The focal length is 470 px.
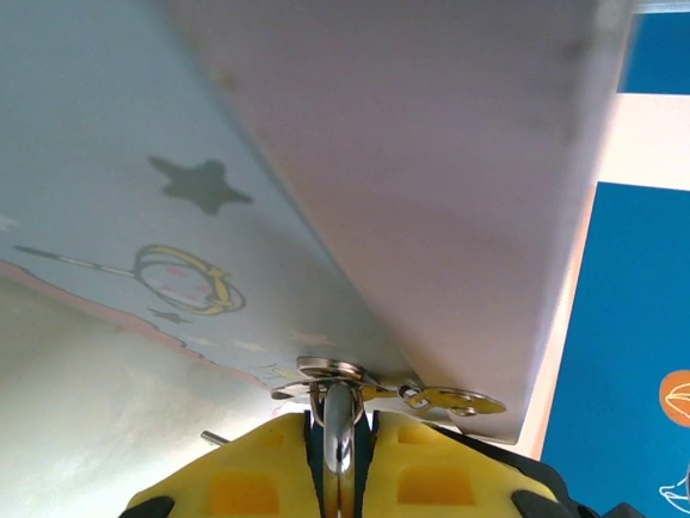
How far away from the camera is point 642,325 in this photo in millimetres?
539

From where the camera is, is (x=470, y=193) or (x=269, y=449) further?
(x=269, y=449)

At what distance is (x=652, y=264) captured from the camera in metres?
0.542

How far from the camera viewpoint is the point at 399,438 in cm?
7.9

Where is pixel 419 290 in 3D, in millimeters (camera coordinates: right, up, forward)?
(10, -4, 66)

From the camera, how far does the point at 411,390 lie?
0.102 meters

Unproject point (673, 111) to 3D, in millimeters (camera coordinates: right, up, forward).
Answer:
(383, 171, 551)

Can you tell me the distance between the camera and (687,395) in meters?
0.516

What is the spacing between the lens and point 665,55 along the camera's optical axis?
0.561m

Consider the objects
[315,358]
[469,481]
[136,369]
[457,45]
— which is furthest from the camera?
[136,369]

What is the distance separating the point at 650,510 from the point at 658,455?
0.061 metres

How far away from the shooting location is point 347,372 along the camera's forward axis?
0.093m

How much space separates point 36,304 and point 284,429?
0.185 feet

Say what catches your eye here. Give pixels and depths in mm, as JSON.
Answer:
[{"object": "padlock", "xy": [334, 452], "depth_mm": 68}]

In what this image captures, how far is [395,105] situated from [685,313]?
618 millimetres

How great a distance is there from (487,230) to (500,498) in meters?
0.036

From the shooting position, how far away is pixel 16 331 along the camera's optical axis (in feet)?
0.294

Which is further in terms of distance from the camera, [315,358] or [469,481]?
[315,358]
